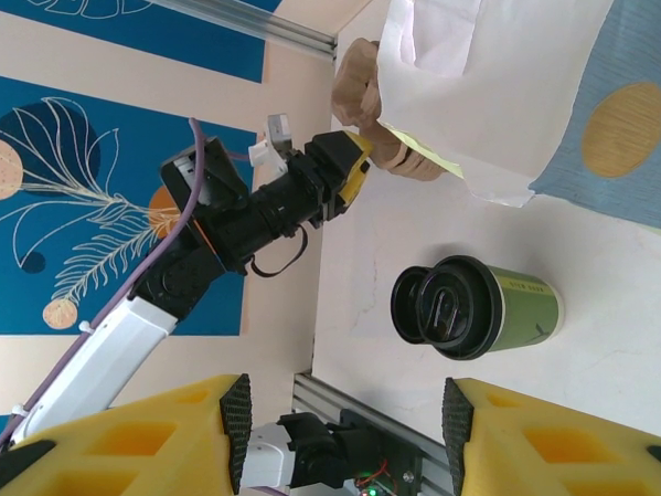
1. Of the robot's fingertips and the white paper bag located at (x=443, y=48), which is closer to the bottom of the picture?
The robot's fingertips
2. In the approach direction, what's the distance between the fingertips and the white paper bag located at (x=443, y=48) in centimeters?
17.4 centimetres
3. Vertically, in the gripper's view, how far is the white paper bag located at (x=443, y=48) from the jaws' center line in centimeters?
Up 6.0 centimetres
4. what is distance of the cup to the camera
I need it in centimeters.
34.5 centimetres
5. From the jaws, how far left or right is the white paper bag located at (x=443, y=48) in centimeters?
Right 4.9 centimetres
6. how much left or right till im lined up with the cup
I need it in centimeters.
Right 9.7 centimetres
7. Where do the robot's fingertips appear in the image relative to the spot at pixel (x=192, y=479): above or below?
Above
